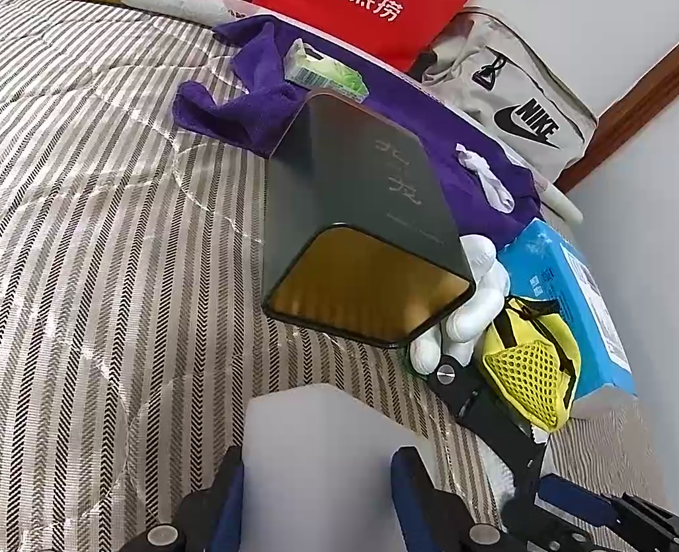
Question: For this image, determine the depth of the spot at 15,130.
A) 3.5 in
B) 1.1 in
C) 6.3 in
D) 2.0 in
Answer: C

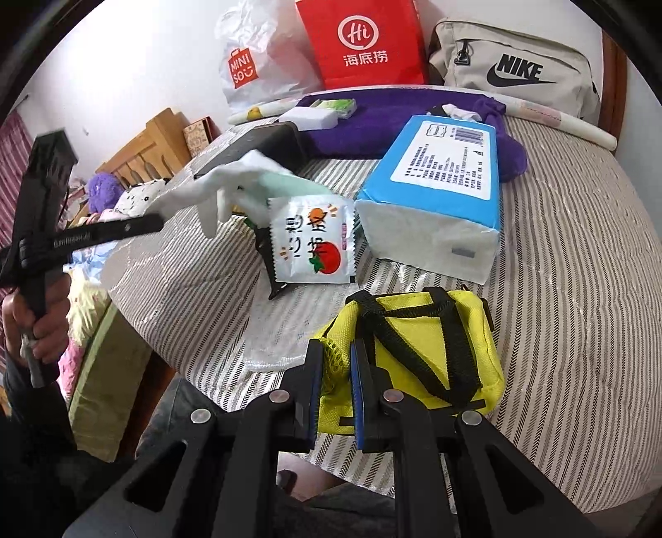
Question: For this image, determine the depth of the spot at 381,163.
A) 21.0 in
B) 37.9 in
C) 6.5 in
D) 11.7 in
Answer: C

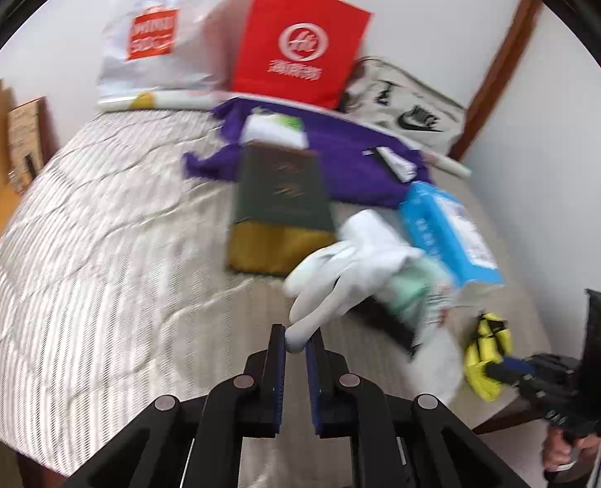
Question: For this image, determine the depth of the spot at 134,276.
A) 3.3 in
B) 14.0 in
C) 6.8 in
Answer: C

